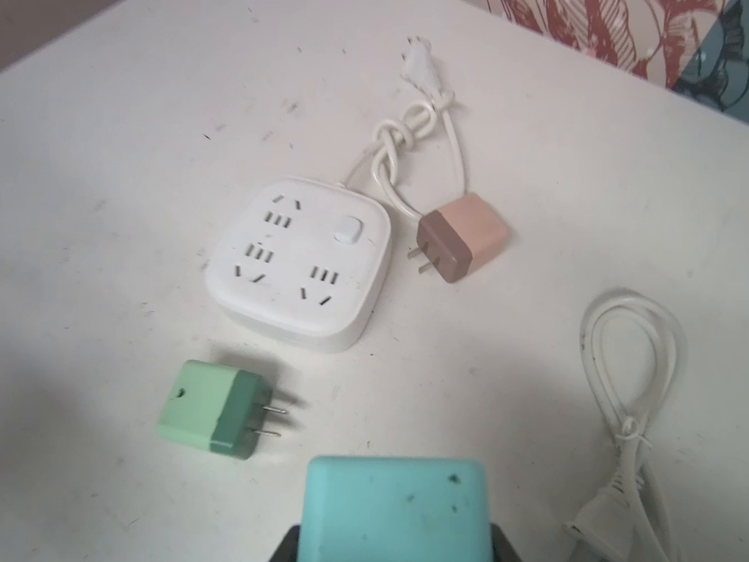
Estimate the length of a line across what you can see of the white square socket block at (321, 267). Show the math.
Physical size ~ 10.2 cm
Endpoints: (225, 229), (379, 291)
Size in pixels = sqrt((379 - 225)**2 + (291 - 229)**2) = 166 px
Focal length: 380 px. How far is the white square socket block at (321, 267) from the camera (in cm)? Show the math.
Distance = focal length * physical size / size in pixels = 380 * 10.2 / 166 = 23.3 cm
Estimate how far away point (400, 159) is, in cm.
29.8
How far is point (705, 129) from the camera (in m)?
0.317
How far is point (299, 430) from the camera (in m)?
0.215
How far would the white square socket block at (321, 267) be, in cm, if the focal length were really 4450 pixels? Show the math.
Distance = focal length * physical size / size in pixels = 4450 * 10.2 / 166 = 273.4 cm
